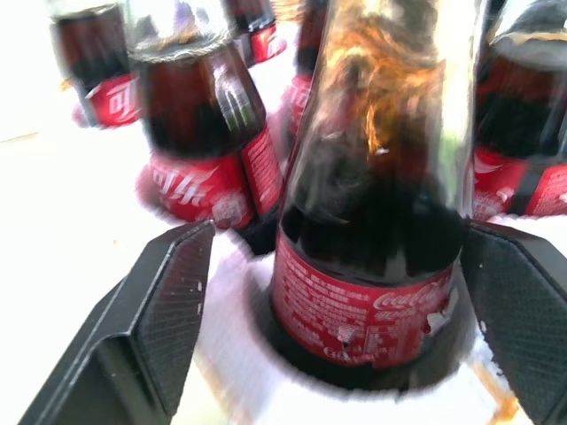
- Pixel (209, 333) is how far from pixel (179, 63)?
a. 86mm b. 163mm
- a
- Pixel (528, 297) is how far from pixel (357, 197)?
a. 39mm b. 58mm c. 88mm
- a
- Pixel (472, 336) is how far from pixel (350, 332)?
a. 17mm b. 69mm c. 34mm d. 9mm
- c
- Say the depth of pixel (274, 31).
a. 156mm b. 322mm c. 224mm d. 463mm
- c
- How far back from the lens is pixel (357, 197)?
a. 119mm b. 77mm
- b
